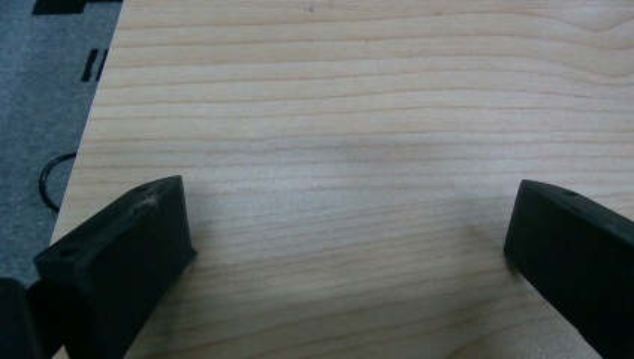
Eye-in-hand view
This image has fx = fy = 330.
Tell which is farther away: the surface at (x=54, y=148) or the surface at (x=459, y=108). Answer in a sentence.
Depth comparison of the surface at (x=54, y=148) and the surface at (x=459, y=108): the farther is the surface at (x=54, y=148).
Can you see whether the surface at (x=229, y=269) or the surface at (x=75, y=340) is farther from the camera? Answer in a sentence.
From the camera's viewpoint, the farther of the surface at (x=229, y=269) and the surface at (x=75, y=340) is the surface at (x=229, y=269).
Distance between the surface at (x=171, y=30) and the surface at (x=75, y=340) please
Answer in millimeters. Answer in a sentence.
Between the surface at (x=171, y=30) and the surface at (x=75, y=340), the distance is 125 millimeters.
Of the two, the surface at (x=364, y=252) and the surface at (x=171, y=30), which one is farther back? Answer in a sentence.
As for the surface at (x=364, y=252) and the surface at (x=171, y=30), the farther away is the surface at (x=171, y=30).
